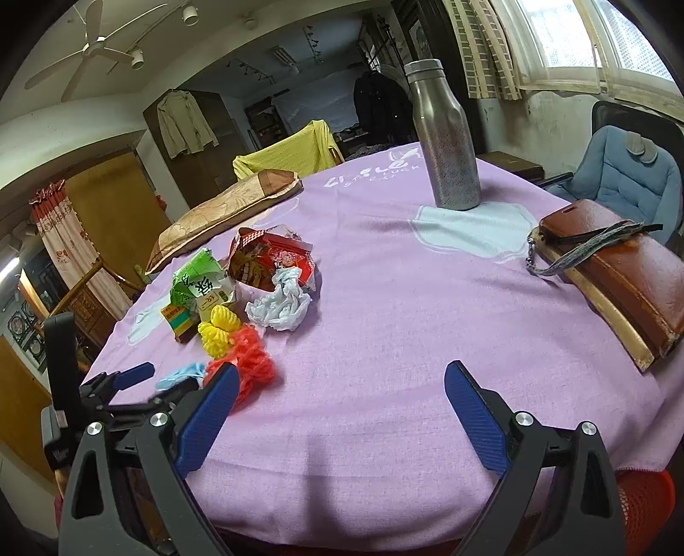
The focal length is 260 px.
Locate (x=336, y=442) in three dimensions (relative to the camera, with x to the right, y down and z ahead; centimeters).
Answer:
(-0.5, 9.1, 14.1)

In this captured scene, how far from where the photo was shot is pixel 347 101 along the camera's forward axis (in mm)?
4003

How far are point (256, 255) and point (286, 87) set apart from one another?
17.604ft

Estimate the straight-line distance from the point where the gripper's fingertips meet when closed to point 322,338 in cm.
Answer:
10.1

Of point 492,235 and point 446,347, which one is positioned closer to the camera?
point 446,347

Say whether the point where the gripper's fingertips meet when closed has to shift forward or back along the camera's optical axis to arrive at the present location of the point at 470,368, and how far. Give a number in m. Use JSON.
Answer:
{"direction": "forward", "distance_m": 0.021}

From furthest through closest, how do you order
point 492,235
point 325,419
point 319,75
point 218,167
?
point 319,75 > point 218,167 > point 492,235 > point 325,419

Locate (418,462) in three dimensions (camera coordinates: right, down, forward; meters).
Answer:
(0.039, 0.090, 0.113)

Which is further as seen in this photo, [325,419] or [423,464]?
[325,419]

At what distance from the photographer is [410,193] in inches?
16.53

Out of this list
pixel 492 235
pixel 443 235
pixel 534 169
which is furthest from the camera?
pixel 534 169

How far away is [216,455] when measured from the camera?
5.90 inches

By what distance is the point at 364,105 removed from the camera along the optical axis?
208.2 cm

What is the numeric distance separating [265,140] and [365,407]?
5.63 meters

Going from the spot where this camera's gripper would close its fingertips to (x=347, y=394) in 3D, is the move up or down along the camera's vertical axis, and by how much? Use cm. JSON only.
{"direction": "down", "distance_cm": 3.4}

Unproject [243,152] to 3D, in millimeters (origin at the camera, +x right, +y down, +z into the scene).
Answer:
(-1366, -1892, 3050)

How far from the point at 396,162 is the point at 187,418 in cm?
72.7

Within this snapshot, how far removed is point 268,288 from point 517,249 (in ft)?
0.88

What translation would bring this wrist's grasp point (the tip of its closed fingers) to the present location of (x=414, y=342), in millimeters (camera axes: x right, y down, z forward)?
(51, 1, 58)

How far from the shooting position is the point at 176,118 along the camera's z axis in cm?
167.5

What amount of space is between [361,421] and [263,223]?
57.6cm

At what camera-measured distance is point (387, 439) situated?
0.13 metres

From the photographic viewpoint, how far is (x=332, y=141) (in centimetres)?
125.8

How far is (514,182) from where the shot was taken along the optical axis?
0.32 metres

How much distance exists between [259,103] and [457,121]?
5494mm

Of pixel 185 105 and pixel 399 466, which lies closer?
pixel 399 466

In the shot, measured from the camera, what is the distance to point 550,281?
0.17 meters
